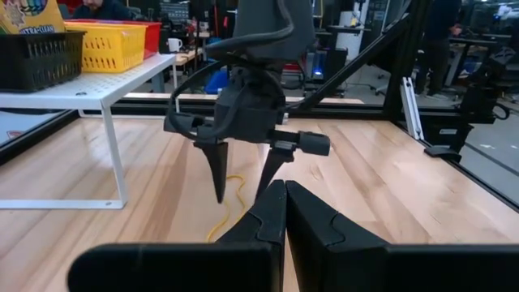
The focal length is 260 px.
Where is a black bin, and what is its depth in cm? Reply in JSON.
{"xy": [40, 57], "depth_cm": 25.9}
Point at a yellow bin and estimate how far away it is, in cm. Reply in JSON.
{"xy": [112, 40], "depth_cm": 33.2}
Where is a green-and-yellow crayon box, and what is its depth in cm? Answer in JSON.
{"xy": [29, 16], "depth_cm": 25.5}
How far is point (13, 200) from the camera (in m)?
0.315
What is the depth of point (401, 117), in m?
0.636
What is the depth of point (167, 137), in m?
0.501
